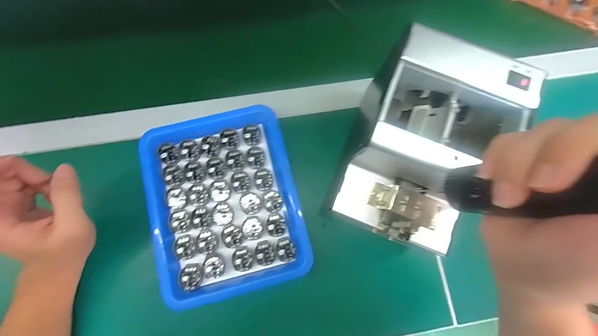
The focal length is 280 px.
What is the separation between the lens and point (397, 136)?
9.03 inches

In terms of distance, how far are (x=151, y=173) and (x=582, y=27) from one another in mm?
685

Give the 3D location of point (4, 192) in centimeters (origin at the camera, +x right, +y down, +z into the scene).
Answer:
(-26.3, 2.2, 23.8)

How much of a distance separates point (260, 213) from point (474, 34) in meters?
0.547

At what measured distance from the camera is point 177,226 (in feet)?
1.079

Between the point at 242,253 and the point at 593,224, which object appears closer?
the point at 593,224

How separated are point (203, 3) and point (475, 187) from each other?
0.528m

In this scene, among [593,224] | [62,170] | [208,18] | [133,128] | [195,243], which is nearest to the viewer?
[593,224]

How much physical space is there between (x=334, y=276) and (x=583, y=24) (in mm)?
556

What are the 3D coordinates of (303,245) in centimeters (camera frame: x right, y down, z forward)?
(0.5, 9.2, 32.6)

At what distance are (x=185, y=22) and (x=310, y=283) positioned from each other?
0.491 m

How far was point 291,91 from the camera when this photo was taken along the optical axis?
0.390 m

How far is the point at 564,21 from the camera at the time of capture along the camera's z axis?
0.457 metres

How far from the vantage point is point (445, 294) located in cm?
34.5

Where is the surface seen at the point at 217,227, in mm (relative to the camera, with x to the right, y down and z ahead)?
(-100, 73, 332)

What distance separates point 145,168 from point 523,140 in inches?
13.88

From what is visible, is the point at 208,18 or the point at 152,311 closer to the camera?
the point at 152,311

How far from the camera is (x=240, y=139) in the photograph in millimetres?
356

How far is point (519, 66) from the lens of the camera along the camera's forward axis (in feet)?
0.789

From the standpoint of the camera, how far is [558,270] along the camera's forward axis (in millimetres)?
130

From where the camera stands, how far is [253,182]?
346 mm

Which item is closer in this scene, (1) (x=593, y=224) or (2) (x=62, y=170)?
(1) (x=593, y=224)

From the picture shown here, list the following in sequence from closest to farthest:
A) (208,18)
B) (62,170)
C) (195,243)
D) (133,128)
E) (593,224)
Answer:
(593,224), (62,170), (195,243), (133,128), (208,18)
